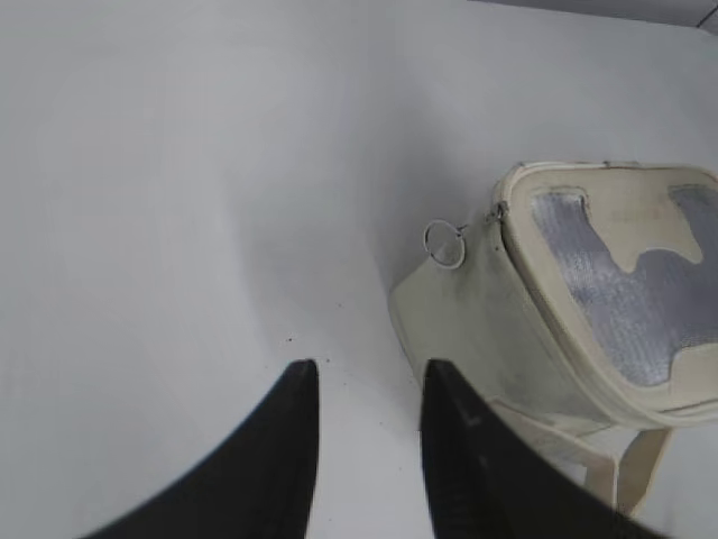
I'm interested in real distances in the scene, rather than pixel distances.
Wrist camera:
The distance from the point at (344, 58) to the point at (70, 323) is 32.1 cm.
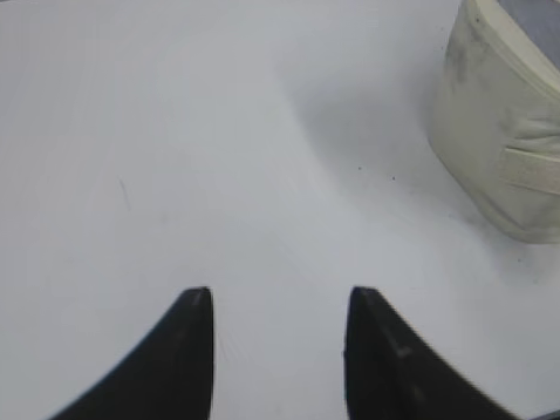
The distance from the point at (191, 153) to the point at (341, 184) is 13.1 cm.
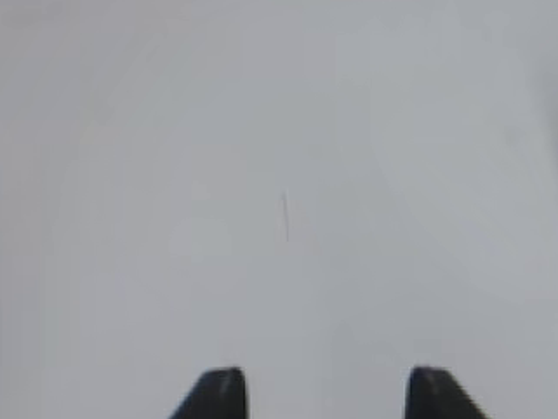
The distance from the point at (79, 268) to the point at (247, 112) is 15.1 cm.
